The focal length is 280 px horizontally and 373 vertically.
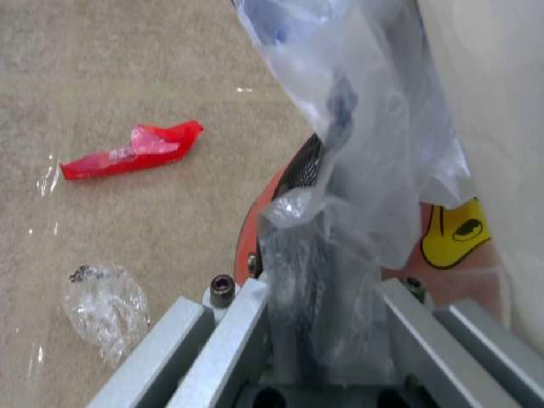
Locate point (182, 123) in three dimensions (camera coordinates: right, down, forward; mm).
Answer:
(-163, -110, 516)

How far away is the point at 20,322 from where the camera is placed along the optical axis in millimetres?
354

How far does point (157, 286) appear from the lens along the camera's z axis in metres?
0.417

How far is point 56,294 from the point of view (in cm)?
37.8

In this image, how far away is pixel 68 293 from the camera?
1.128ft

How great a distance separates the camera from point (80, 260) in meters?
0.401

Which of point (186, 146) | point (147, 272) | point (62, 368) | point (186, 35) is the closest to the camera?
point (62, 368)

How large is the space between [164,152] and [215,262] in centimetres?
17.0

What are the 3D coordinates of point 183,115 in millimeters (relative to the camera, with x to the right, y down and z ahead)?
(-174, -131, 559)

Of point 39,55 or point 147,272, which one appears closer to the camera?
point 147,272

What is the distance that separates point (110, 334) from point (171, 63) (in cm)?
43.3

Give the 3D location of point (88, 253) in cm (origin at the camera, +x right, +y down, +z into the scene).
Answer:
(-26.8, 5.6, 40.8)

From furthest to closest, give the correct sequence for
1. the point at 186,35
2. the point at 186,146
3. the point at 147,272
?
the point at 186,35 > the point at 186,146 > the point at 147,272

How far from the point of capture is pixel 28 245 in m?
0.389

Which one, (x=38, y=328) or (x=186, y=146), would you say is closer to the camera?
(x=38, y=328)

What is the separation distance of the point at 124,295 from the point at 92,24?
472mm

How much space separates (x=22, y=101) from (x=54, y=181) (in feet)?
0.471

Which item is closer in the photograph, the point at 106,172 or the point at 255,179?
the point at 106,172

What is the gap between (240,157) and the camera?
556 mm

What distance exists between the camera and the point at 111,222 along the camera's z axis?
0.435 metres

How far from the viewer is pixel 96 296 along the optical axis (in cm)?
35.7

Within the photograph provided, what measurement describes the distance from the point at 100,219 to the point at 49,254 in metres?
0.073

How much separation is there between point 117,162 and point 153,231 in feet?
0.351
